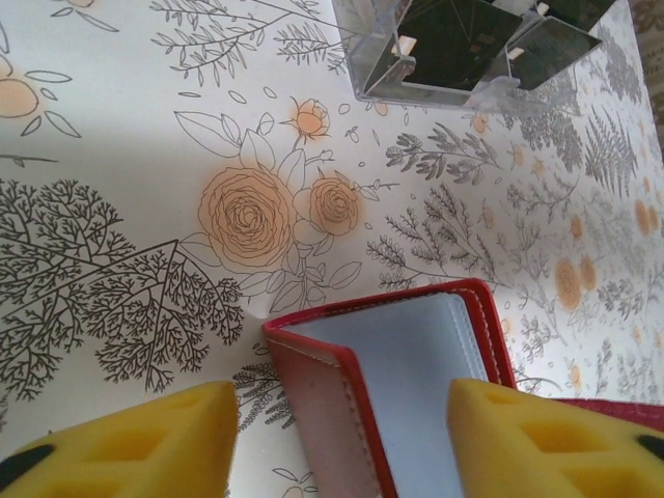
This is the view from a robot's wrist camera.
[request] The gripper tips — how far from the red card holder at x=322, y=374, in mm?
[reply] 15 mm.
